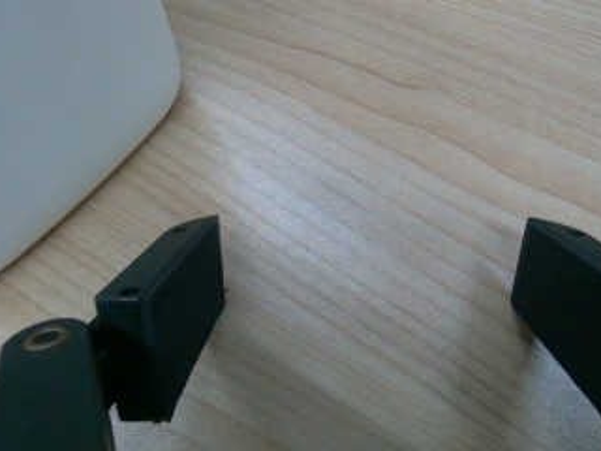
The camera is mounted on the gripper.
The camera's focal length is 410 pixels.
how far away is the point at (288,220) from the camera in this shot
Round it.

Measured from the camera, the point at (288,220) is 12 cm away.

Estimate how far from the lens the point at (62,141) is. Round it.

Relative to the camera, the point at (62,141) sits at a depth of 11 cm.

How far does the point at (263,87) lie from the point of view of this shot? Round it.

The picture puts the point at (263,87) at a depth of 14 cm.

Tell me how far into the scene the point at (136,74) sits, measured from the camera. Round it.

The depth of the point at (136,74) is 12 cm.

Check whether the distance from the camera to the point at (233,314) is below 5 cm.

No

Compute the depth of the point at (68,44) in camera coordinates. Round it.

The picture puts the point at (68,44) at a depth of 10 cm.

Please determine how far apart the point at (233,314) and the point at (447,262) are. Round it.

Measured point to point, the point at (233,314) and the point at (447,262) are 6 cm apart.

